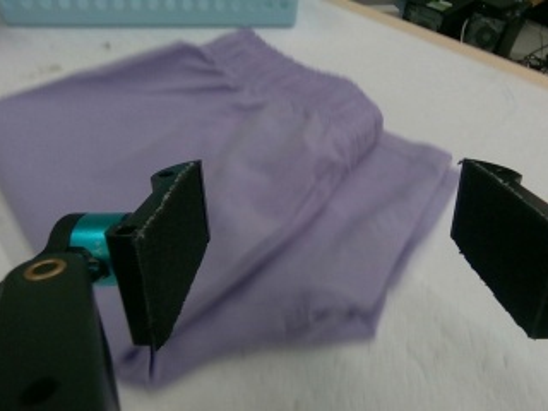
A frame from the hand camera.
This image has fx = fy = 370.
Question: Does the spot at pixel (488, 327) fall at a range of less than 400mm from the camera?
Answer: Yes.

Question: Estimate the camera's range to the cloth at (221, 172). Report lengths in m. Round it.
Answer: That's 0.19m.

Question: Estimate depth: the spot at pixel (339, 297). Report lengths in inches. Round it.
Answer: The depth is 6in.

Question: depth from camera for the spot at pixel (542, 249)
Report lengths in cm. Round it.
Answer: Its depth is about 8cm.

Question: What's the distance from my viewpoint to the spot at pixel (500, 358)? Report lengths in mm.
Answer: Roughly 150mm from the viewpoint.

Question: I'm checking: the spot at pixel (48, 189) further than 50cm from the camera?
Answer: No.

